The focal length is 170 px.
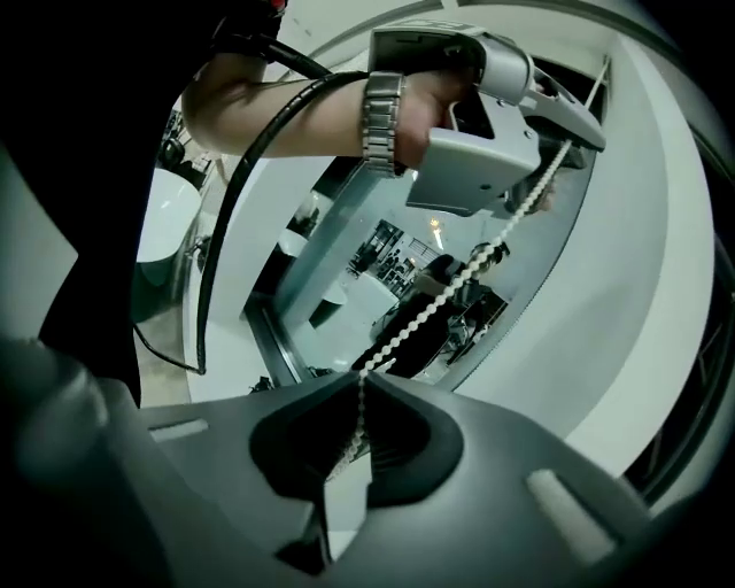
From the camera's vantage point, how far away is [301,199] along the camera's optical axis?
58.4 cm

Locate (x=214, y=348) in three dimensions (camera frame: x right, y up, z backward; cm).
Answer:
(-56.3, -21.8, -50.1)

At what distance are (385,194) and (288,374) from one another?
0.932 m

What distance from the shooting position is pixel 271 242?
612mm

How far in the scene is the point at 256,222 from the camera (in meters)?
0.528

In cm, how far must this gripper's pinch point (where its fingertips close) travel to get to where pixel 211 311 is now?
80.7

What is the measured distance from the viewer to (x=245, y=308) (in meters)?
0.765

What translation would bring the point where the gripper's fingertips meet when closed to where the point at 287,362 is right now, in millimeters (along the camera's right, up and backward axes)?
(-316, -243, -535)

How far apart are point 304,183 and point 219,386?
748 millimetres

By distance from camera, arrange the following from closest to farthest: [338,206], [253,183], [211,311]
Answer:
[253,183] → [211,311] → [338,206]

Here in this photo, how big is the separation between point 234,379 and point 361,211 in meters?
0.868

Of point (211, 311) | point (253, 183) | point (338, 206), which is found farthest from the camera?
point (338, 206)

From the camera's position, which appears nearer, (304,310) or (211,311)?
(211,311)

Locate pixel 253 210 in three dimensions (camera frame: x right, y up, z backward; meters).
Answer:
(-0.385, 0.267, -0.497)

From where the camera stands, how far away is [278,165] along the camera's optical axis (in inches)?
18.04

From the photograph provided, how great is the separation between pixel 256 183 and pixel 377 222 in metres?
0.620

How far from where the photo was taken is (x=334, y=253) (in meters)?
0.862

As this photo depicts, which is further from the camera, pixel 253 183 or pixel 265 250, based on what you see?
pixel 265 250

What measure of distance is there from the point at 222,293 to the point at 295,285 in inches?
14.27

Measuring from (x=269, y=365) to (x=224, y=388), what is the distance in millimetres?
193

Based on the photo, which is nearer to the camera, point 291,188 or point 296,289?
point 291,188

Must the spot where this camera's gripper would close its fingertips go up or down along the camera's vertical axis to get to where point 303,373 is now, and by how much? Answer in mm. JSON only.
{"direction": "down", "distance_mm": 291}

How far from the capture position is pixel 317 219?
0.791 metres

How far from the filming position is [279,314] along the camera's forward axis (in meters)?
0.873

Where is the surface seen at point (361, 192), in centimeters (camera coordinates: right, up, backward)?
(-2.8, 46.2, -76.2)

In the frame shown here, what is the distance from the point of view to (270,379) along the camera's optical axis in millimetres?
551
